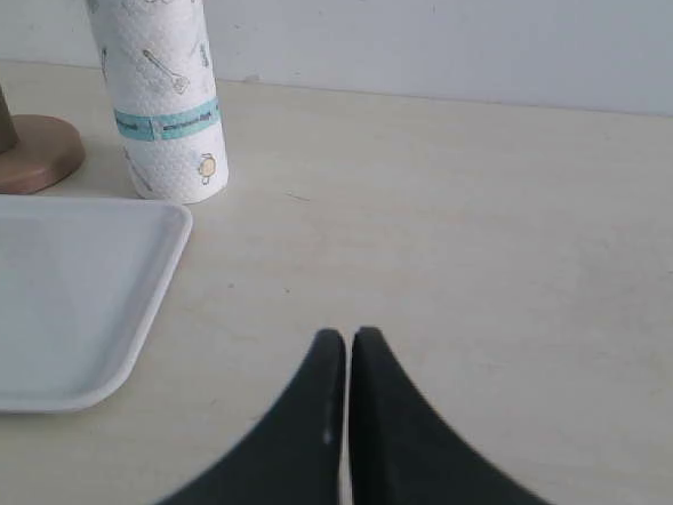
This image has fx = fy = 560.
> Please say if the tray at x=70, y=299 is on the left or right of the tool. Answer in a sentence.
With the gripper as reference, the tray at x=70, y=299 sits to the left.
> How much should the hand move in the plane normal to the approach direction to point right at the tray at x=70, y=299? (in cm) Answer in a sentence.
The in-plane displacement from the gripper axis to the tray at x=70, y=299 amounts to 18.3 centimetres to the left and 10.8 centimetres down.
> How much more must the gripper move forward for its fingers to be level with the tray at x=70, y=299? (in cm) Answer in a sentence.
The forward offset of the tray at x=70, y=299 from the gripper's fingertips along the gripper's pointing direction is 23.2 centimetres.
